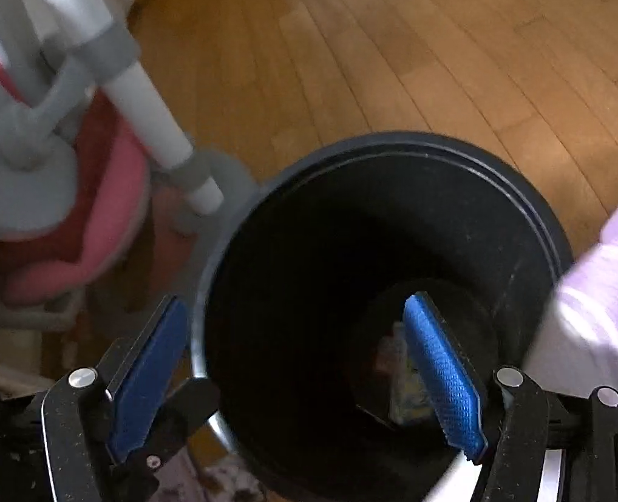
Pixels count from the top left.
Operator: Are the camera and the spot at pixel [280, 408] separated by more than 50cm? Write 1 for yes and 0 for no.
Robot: 0
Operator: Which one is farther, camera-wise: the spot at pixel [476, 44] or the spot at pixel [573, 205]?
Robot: the spot at pixel [476, 44]
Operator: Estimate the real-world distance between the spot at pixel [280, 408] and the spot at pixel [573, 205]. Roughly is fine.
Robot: approx. 62cm
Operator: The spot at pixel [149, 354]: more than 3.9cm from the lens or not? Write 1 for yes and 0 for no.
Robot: 1
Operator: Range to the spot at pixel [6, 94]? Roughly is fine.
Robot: approx. 39cm
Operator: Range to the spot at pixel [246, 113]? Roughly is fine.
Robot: approx. 108cm
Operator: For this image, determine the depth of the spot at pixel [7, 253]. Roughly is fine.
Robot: approx. 52cm
